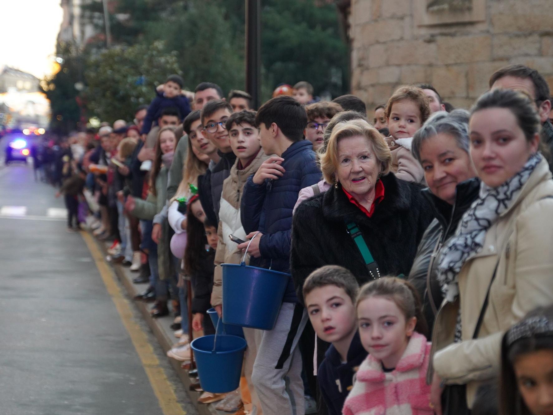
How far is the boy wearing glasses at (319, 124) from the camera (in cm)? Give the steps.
Edge pixels: (339, 104), (313, 150)
Physical span ≈ 37.9 cm
Span in pixels = √((339 − 313)² + (150 − 104)²) = 53 px
Focal length ≈ 800 px
Depth = focal length × physical span ÷ span in pixels = 800 × 37.9 ÷ 53 = 572.1 cm
